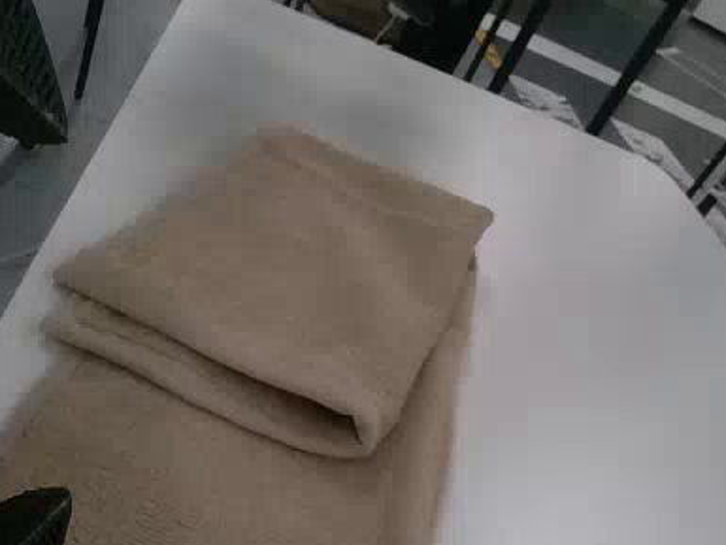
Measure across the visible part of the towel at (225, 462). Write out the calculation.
Physical size ≈ 17.2 cm
Endpoints: (6, 430), (441, 494)
Size in pixels = √((441 − 6)² + (494 − 430)²) = 440 px
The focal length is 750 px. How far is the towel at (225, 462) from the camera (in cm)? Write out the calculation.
Depth = focal length × physical size ÷ size in pixels = 750 × 17.2 ÷ 440 = 29.3 cm
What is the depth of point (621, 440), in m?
0.427
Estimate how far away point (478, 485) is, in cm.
35.2
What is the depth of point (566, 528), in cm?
35.4
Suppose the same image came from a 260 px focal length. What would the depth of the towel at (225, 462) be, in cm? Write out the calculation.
Depth = focal length × physical size ÷ size in pixels = 260 × 17.2 ÷ 440 = 10.2 cm
